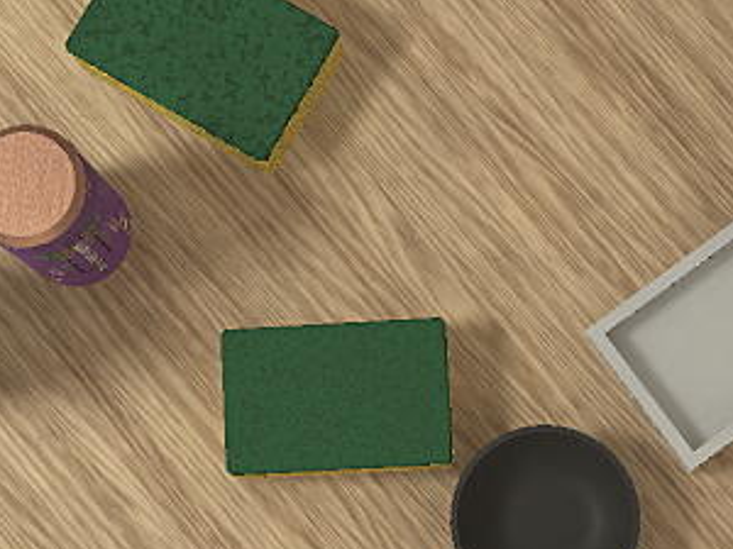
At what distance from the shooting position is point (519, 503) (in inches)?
47.17

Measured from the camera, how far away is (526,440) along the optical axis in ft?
3.89

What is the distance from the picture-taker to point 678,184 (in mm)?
1218

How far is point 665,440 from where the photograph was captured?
119.5 centimetres

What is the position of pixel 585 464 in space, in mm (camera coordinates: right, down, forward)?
(100, 87, 1192)

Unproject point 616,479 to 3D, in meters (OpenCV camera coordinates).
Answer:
(0.114, 0.093, 1.181)

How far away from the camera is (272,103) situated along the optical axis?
3.920ft

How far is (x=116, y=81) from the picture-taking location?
121.4 centimetres

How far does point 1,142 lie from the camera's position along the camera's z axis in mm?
1104

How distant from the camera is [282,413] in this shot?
118.3 cm

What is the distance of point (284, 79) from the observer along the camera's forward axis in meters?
1.20
